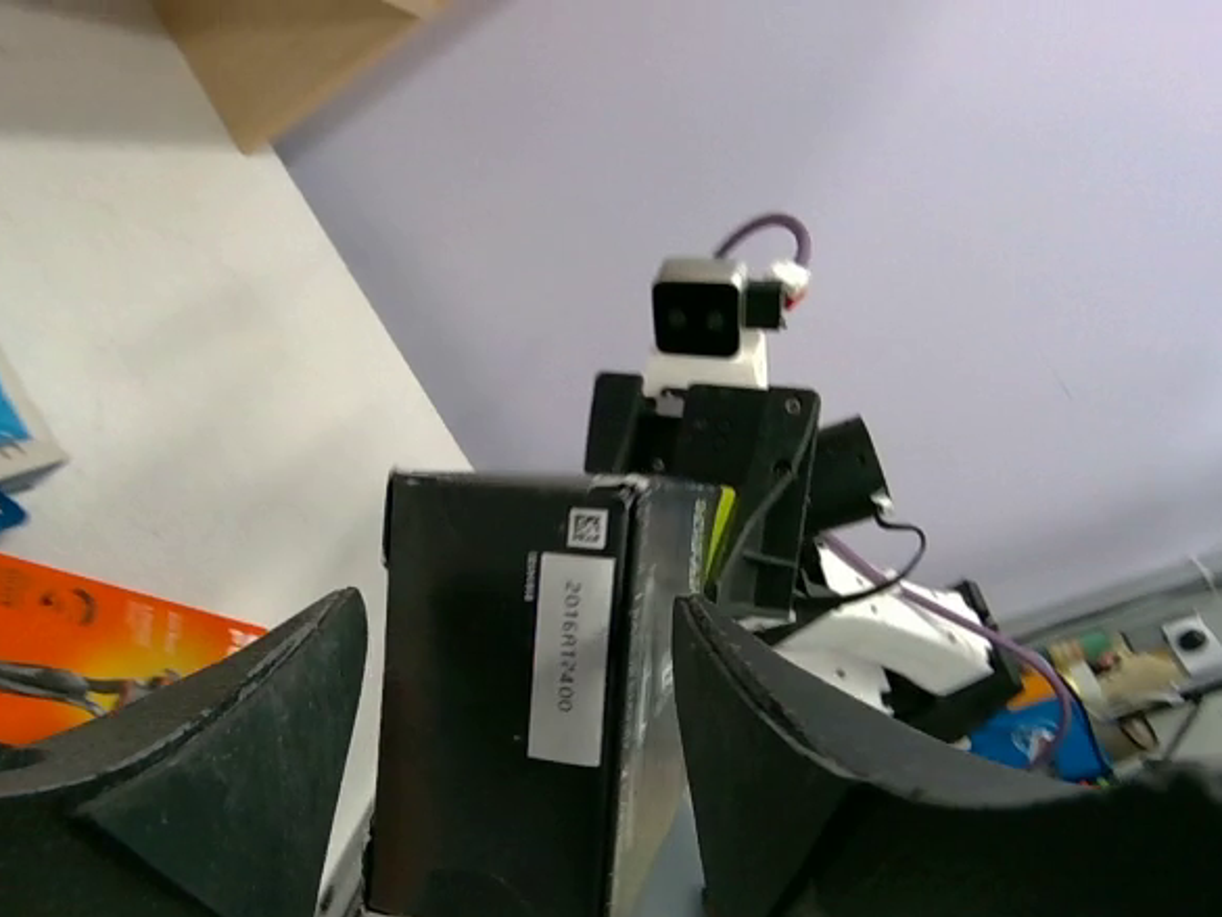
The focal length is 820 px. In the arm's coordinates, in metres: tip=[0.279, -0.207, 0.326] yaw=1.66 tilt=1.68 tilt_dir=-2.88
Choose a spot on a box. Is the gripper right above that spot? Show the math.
Box: pixel (533, 757)
Spot straight below the gripper: (424, 649)
Error right in the picture ≈ 0.025 m
Error up in the picture ≈ -0.013 m
Picture right, in the arm's axes = (cos(yaw), sin(yaw)) = (cos(1.66), sin(1.66)) = (-0.089, 0.996)
Picture up, in the arm's axes = (-sin(yaw), cos(yaw)) = (-0.996, -0.089)
Move = error right × picture right + error up × picture up = 0.025 × (-0.089, 0.996) + (-0.013) × (-0.996, -0.089) = (0.011, 0.026) m
Goal = tip + move = (0.279, -0.207) + (0.011, 0.026) = (0.290, -0.181) m
Length of the move = √(0.011² + 0.026²) = 0.028 m
Lined up (within 0.02 m)? 0.028 ≥ 0.02, so no
